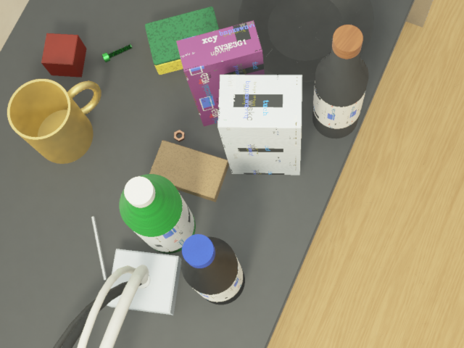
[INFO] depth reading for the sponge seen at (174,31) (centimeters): 95.9
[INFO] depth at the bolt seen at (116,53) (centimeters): 99.0
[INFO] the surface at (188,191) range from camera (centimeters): 92.1
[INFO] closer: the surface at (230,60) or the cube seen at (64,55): surface at (230,60)
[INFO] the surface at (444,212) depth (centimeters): 167.8
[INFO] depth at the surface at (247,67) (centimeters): 81.4
